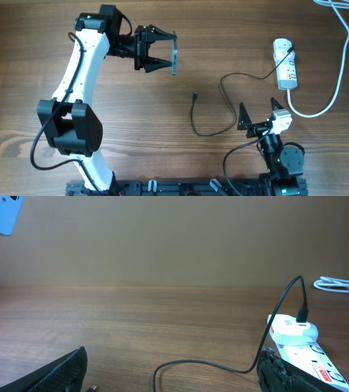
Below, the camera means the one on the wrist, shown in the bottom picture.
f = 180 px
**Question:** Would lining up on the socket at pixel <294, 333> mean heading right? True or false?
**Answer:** true

